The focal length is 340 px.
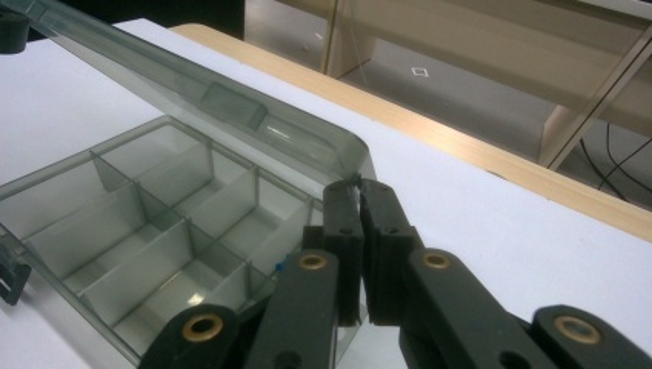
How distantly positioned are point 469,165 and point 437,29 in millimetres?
1261

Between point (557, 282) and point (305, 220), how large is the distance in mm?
204

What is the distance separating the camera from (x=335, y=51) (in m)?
1.704

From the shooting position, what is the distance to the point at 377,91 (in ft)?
6.006

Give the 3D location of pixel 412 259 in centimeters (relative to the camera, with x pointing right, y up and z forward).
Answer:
(1.9, -1.6, 7.1)

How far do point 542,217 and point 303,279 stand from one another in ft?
1.057

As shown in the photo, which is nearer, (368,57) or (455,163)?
(455,163)

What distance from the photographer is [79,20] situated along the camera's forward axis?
16.3cm

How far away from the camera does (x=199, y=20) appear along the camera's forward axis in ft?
4.452

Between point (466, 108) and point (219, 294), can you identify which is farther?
point (466, 108)

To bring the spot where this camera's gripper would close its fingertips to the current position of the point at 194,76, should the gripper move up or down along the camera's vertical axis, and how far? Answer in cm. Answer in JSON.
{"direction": "up", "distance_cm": 5.5}

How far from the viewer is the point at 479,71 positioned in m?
1.413

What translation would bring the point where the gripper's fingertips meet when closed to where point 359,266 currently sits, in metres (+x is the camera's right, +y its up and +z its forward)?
(-0.001, -0.013, -0.034)

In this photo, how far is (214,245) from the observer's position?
0.638ft

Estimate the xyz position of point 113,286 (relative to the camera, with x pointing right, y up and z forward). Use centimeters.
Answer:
(-10.9, -5.3, 17.1)

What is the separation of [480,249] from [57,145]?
0.367 meters

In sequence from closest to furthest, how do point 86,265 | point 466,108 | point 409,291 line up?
point 409,291, point 86,265, point 466,108

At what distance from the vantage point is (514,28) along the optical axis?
1260 millimetres

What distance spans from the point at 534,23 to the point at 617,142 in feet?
3.188

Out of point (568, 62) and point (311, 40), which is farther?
point (311, 40)

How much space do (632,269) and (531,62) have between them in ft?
4.174

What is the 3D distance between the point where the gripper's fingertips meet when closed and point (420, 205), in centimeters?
20.2

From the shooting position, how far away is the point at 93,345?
179mm

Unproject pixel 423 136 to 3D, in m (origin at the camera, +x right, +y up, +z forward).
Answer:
(0.124, 0.061, 0.422)

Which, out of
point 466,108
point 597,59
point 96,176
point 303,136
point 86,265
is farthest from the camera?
point 466,108

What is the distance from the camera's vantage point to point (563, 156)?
142.1 cm

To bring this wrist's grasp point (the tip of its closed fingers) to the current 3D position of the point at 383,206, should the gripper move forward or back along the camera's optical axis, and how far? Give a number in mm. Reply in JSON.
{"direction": "back", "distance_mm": 22}
